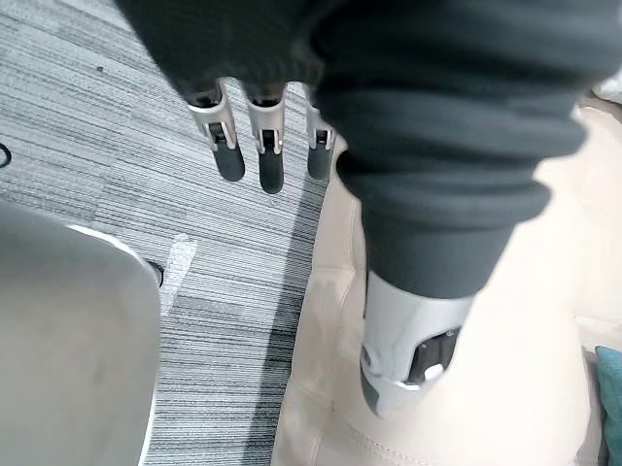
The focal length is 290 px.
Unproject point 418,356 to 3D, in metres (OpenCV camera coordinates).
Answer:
(0.026, 0.031, 0.077)

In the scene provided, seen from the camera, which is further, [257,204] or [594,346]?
[257,204]

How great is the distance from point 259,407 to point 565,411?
0.49 meters

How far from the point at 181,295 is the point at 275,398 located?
281mm

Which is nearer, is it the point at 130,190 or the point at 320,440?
the point at 320,440

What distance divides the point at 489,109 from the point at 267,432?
2.249 feet

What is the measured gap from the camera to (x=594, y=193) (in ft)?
1.59

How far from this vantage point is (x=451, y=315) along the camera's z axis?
6.9cm

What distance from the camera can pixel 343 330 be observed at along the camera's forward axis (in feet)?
1.35

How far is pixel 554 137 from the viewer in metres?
0.05

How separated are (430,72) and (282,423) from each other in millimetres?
572

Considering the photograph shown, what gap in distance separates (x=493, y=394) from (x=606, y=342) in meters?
0.29

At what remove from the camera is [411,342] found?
0.07 m

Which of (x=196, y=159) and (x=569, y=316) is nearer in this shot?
(x=569, y=316)

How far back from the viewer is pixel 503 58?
4.0 cm

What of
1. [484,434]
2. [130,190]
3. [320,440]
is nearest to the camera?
[484,434]

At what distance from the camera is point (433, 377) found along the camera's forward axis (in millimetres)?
83

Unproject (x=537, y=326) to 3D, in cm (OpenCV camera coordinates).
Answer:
(26.8, 10.6, 35.6)

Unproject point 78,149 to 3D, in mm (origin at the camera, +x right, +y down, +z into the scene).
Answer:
(-397, -149, 489)

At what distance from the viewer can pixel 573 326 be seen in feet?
1.31

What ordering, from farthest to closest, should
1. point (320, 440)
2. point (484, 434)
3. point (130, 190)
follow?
1. point (130, 190)
2. point (320, 440)
3. point (484, 434)

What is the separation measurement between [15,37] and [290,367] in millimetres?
753

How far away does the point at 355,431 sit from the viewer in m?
0.34
